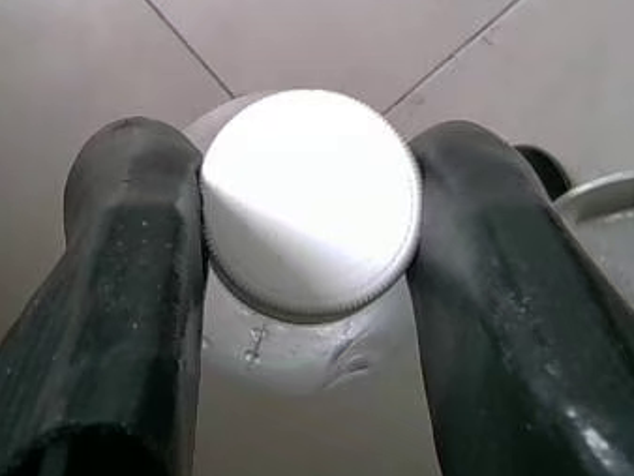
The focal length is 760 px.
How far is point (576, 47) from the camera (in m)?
0.577
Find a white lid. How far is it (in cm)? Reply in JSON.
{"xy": [312, 192], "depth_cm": 8.8}
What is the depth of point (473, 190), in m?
0.082
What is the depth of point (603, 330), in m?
0.061
